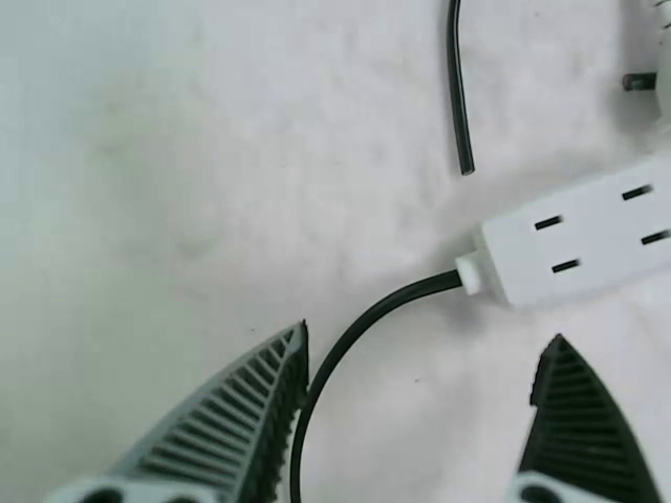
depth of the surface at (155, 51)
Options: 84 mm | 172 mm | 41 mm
172 mm

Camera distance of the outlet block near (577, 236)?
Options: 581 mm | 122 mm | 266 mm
122 mm

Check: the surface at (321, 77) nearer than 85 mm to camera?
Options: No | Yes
No

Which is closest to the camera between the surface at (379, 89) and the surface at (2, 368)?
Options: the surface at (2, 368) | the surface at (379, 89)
the surface at (379, 89)

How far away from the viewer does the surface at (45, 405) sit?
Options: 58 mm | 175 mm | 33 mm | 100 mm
175 mm

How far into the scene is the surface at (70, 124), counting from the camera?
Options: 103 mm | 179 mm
179 mm

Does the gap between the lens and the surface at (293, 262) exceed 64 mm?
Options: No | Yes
Yes

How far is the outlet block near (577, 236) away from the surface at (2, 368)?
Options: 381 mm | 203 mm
203 mm

